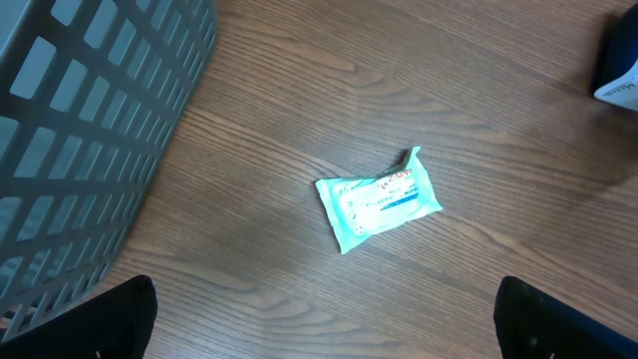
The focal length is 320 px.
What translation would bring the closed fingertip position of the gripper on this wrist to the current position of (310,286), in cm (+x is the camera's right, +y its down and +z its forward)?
(-1.1, 8.8, 27.4)

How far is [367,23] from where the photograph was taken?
0.391 metres

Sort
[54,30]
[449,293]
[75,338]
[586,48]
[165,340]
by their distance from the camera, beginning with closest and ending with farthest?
[75,338], [54,30], [165,340], [449,293], [586,48]

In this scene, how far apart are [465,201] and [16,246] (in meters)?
0.404

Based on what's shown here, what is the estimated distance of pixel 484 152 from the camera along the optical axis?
1.301ft

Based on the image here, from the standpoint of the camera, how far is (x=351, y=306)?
37.2 cm

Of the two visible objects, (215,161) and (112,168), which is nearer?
(112,168)

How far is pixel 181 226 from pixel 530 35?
1.601 feet

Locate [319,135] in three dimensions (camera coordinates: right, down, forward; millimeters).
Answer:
(-1, -53, 378)

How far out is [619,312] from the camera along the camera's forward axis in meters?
0.403

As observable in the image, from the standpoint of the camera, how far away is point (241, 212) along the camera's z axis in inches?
14.40

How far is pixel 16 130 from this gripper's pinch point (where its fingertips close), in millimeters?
152

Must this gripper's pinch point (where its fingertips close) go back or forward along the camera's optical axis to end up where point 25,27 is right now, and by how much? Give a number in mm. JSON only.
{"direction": "forward", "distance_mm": 30}

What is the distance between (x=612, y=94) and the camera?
1.296 ft

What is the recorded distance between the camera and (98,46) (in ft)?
0.560

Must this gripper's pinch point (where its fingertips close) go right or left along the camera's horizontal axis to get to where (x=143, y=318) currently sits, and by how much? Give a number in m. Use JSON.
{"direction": "left", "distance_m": 0.049}

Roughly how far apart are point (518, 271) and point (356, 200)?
0.228m

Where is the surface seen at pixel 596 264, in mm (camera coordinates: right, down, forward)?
(348, 106, 403)

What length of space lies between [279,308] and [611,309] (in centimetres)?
41.4

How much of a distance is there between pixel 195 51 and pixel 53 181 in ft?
0.601

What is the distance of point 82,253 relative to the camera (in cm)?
25.7

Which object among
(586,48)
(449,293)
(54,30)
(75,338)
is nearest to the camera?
(75,338)

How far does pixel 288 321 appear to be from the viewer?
365 mm

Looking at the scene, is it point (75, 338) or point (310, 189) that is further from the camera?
point (310, 189)

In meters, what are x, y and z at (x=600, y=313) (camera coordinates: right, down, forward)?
(0.350, 0.167, 0.401)

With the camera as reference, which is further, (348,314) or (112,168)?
(348,314)

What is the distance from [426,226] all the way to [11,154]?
36.4cm
